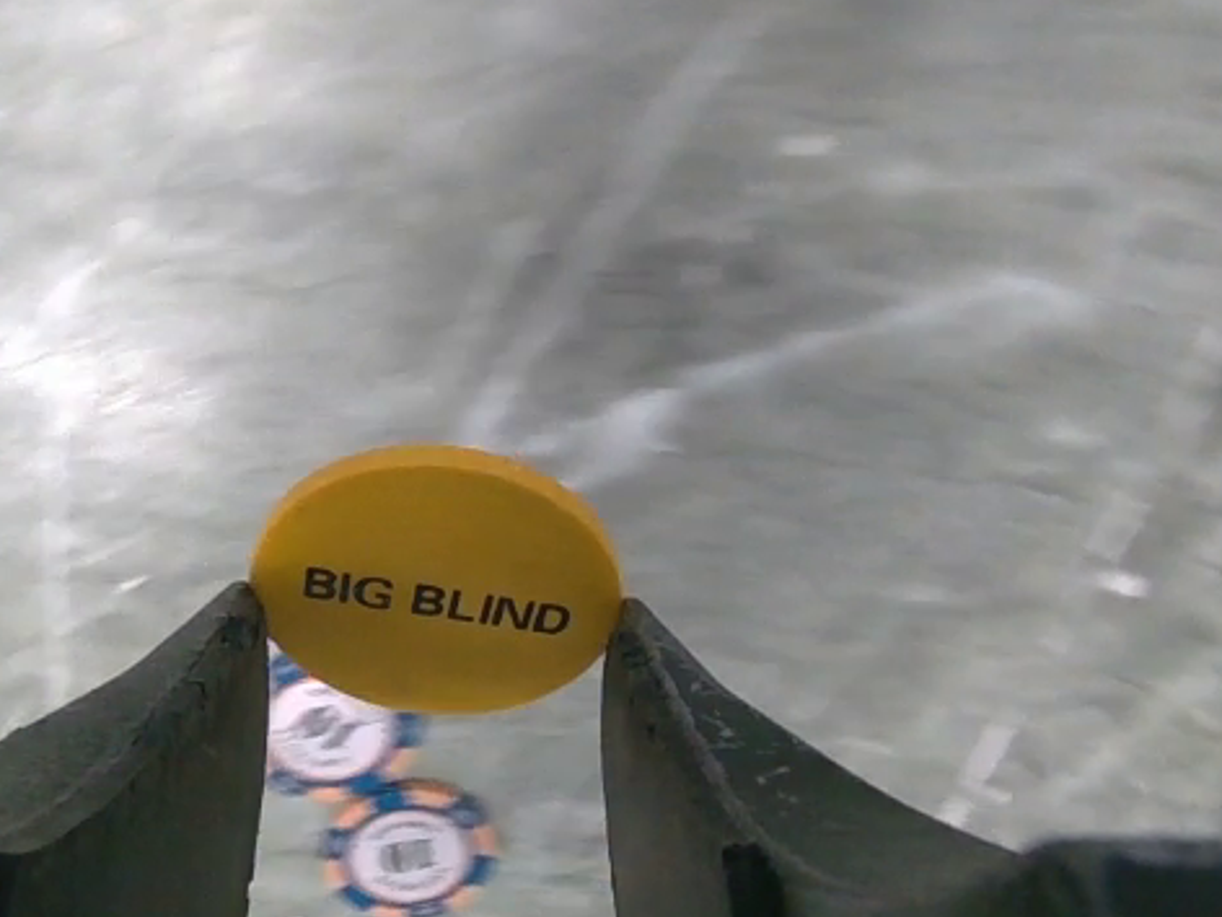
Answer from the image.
[request] how wide the yellow button at pixel column 436, row 581 is?
[reply] 4.6 centimeters
[request] Distance of the yellow button at pixel column 436, row 581 from the lens?
[reply] 14.0 centimeters
